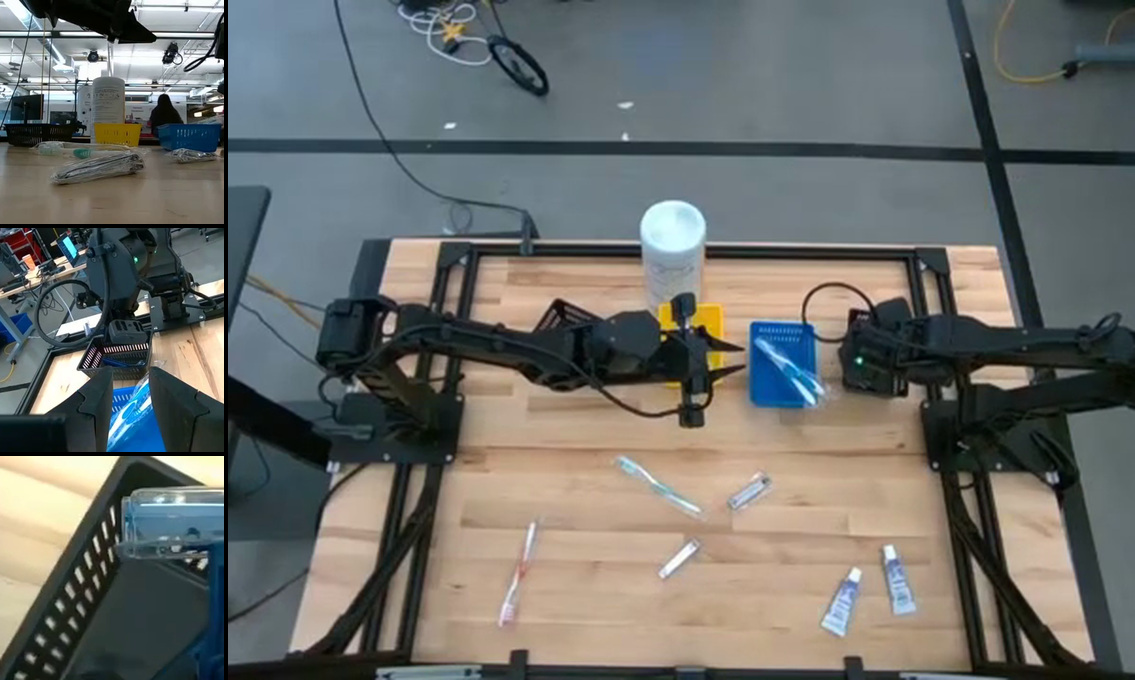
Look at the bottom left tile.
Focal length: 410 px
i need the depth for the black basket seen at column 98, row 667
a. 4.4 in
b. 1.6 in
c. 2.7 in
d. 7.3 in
d. 7.3 in
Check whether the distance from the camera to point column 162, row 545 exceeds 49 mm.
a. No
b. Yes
b. Yes
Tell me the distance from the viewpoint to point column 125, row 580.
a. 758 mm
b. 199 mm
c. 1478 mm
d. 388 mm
b. 199 mm
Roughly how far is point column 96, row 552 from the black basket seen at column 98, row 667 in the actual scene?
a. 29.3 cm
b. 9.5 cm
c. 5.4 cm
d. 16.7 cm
c. 5.4 cm
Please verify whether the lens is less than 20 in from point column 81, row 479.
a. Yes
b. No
a. Yes
